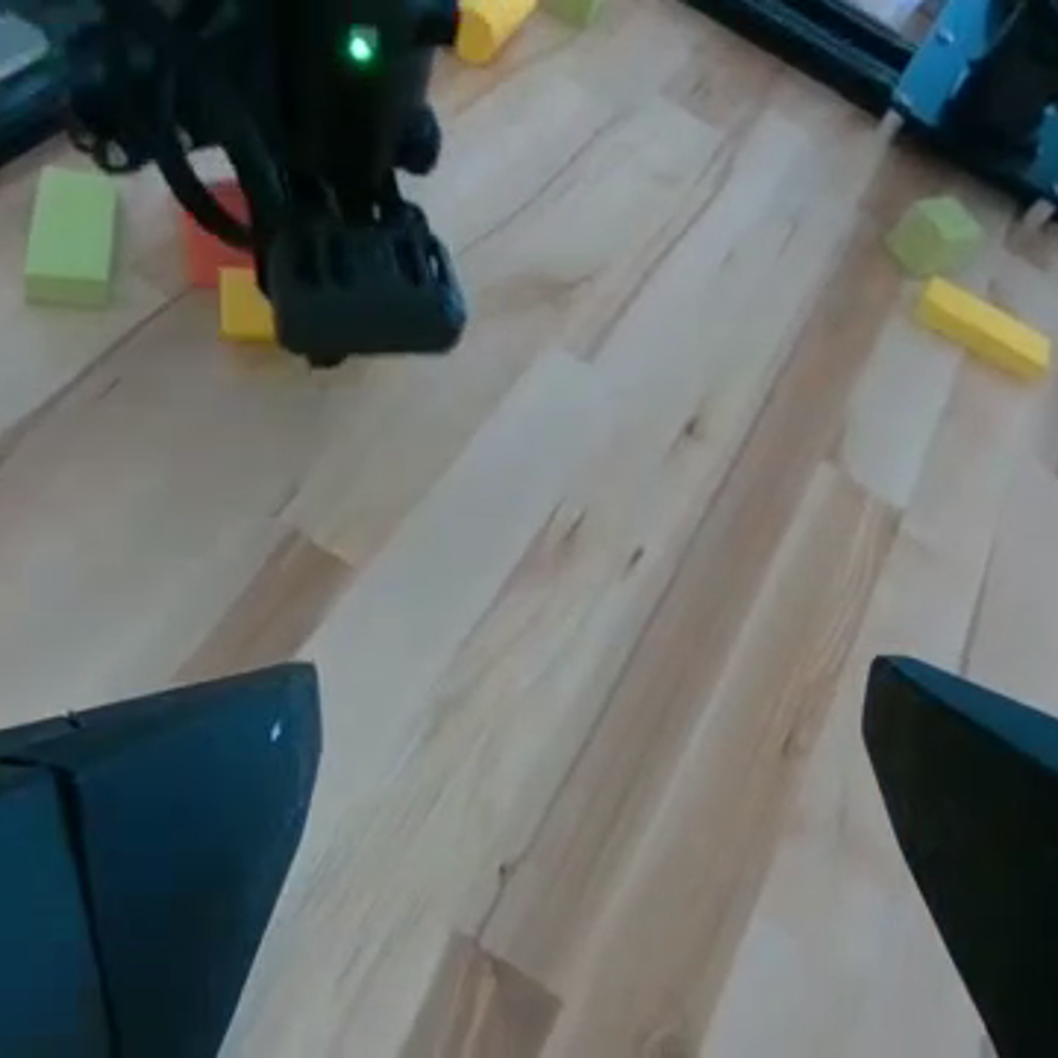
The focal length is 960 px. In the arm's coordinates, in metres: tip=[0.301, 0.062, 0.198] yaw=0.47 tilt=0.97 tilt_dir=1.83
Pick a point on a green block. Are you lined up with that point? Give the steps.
Green block: at (72, 221)
Going straight down, the gripper lands at: (345, 986)
Offset right in the picture ≈ -0.136 m
Offset up in the picture ≈ 0.264 m
Picture right, in the arm's axes = (cos(yaw), sin(yaw)) = (cos(0.47), sin(0.47)) = (0.892, 0.453)
Picture up, in the arm's axes = (-sin(yaw), cos(yaw)) = (-0.453, 0.892)
Move = offset right · picture right + offset up · picture up = -0.136 · (0.892, 0.453) + 0.264 · (-0.453, 0.892) = (-0.241, 0.174) m
New position = tip + move = (0.301, 0.062) + (-0.241, 0.174) = (0.060, 0.236) m
Length of the move = √((-0.241)² + 0.174²) = 0.297 m
Lined up (within 0.02 m)? 0.297 ≥ 0.02, so no
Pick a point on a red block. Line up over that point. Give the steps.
Red block: at (201, 268)
Going straight down, the gripper lands at: (345, 986)
Offset right in the picture ≈ -0.086 m
Offset up in the picture ≈ 0.261 m
Picture right, in the arm's axes = (cos(yaw), sin(yaw)) = (cos(0.47), sin(0.47)) = (0.892, 0.453)
Picture up, in the arm's axes = (-sin(yaw), cos(yaw)) = (-0.453, 0.892)
Move = offset right · picture right + offset up · picture up = -0.086 · (0.892, 0.453) + 0.261 · (-0.453, 0.892) = (-0.195, 0.194) m
New position = tip + move = (0.301, 0.062) + (-0.195, 0.194) = (0.106, 0.256) m
Length of the move = √((-0.195)² + 0.194²) = 0.275 m
Already lined up (within 0.02 m)? 0.275 ≥ 0.02, so no
